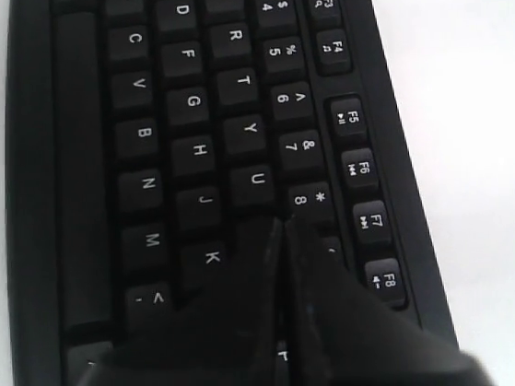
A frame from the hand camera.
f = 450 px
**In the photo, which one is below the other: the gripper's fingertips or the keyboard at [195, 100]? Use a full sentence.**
The gripper's fingertips appear below the keyboard at [195, 100] in the photo.

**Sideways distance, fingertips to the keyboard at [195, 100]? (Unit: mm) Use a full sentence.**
Laterally, the keyboard at [195, 100] lies away from the gripper tips by 31 millimetres to the left.

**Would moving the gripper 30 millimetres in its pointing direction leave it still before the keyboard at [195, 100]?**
Yes.

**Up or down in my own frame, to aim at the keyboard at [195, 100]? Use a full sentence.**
In my own camera frame, to point at the keyboard at [195, 100] I have to go up.

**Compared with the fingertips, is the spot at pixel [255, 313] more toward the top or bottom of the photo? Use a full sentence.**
The spot at pixel [255, 313] is closer to the bottom edge than the fingertips.

